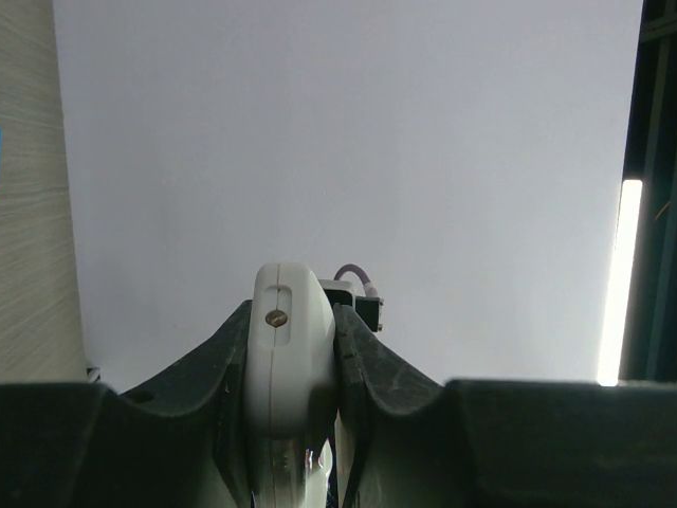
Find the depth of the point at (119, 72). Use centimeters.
63.9

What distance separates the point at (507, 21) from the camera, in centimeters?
75.6

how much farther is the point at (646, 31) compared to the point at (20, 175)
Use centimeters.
168.5

